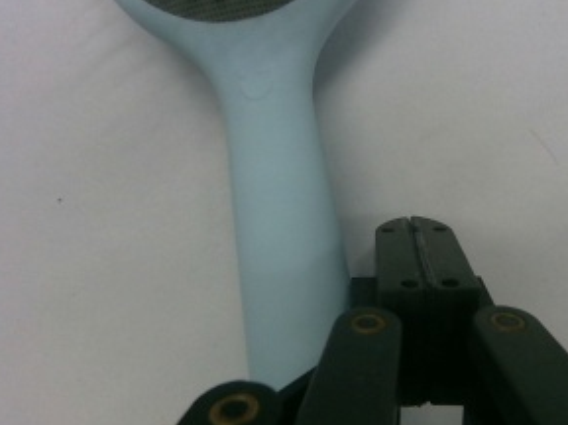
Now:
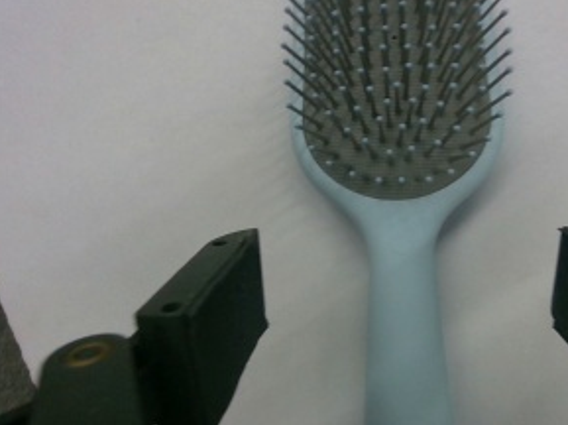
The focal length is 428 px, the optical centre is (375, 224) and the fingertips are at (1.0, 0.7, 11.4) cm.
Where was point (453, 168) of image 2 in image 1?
out of view
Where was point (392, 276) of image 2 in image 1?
[250, 127]
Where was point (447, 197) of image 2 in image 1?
[310, 7]
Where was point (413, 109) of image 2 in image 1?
out of view
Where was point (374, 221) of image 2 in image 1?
[213, 54]
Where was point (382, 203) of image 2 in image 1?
[219, 27]
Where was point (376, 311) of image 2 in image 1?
[237, 179]
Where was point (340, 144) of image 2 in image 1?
out of view
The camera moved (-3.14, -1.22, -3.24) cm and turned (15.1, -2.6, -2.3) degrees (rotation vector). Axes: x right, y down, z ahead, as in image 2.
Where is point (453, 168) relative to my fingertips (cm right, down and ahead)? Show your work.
Match in image 1: out of view, so can't triangulate
Estimated depth: about 13.4 cm
Right of the camera = (x - centre x) * depth / focal length = (453 - 375) * 13.4 / 428 = 2.4 cm
Down from the camera = (y - centre y) * depth / focal length = (168 - 224) * 13.4 / 428 = -1.8 cm
From the fingertips = (right, down, depth) - fingertips = (2.4, -1.8, 13.4) - (1.0, 0.7, 11.4) = (1.4, -2.5, 2.0) cm
Would the fingertips close on that exact spot? no
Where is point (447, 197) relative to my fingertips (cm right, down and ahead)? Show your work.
Match in image 1: (310, 7)
Lens distortion: small
With the camera's turn undone = (310, 7) rotated by (-15.1, 2.6, 2.3) degrees = (341, 134)
Parallax in x = 341 - 447 = -106 px
Pixels from centre = 341 - 375 = -34 px
Depth = (focal length * move right - pixels from centre * move ahead) / parallax = (428 * (-3.14) - (-34) * (-3.24)) / (-106) = (-1343.92 - 110.16) / (-106) = -1454.08 / (-106) = 13.7 cm
Right of the camera = (x - centre x) * depth / focal length = (447 - 375) * 13.7 / 428 = 2.3 cm
Down from the camera = (y - centre y) * depth / focal length = (197 - 224) * 13.7 / 428 = -0.9 cm
From the fingertips = (right, down, depth) - fingertips = (2.3, -0.9, 13.7) - (1.0, 0.7, 11.4) = (1.3, -1.6, 2.3) cm
Would the fingertips close on that exact spot? no
